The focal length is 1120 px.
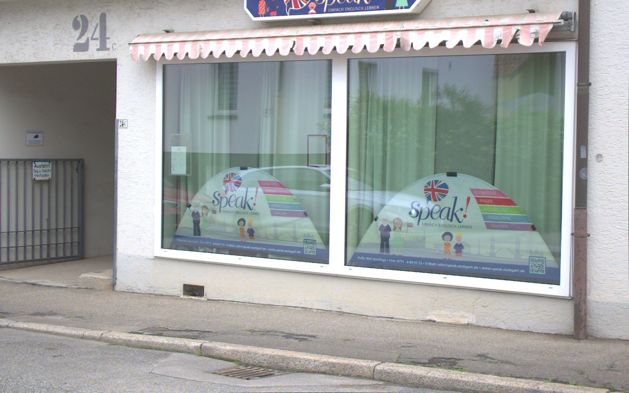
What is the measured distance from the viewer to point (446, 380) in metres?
8.26

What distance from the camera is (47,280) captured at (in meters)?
14.1

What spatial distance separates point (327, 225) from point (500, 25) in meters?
2.76

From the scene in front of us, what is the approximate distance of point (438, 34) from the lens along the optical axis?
9982mm

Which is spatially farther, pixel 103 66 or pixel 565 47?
pixel 103 66

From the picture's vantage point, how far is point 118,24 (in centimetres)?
1254

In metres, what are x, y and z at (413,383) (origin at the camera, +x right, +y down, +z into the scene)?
(0.75, 1.41, 8.31)

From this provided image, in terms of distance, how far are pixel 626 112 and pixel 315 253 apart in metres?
3.48

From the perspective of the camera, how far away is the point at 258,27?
11.2 m

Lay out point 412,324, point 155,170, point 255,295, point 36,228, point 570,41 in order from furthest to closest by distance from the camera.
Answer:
point 36,228 → point 155,170 → point 255,295 → point 412,324 → point 570,41

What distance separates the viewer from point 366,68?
10843 mm

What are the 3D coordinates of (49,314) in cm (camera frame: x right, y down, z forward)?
(-273, 126, 1169)

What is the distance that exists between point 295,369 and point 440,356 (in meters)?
1.23

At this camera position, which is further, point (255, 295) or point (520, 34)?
point (255, 295)

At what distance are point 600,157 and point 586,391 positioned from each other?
228 centimetres

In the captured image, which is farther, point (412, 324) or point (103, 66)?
point (103, 66)

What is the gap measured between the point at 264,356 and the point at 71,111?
23.7 feet

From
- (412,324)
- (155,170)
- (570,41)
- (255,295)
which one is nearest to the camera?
(570,41)

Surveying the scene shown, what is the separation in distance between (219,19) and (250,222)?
2.14 meters

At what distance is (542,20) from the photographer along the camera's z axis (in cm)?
959

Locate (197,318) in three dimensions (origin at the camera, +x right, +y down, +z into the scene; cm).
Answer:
(-115, 125, 1124)

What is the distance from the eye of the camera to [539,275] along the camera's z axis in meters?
9.78

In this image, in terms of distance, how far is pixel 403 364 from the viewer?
8914 mm
